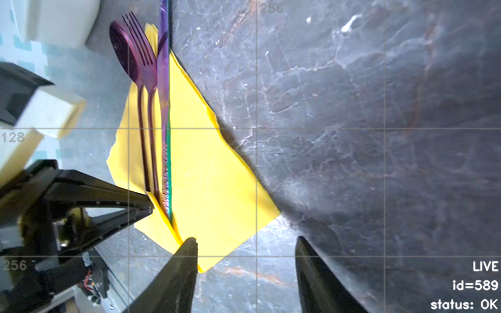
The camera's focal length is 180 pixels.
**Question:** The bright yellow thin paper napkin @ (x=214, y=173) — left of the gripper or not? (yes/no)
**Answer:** Yes.

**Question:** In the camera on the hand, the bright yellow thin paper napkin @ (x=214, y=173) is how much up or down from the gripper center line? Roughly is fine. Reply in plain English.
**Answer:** Nudge it 1 centimetre up.

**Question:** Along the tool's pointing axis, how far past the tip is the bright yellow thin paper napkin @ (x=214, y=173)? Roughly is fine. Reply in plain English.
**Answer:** Close to 5 centimetres.

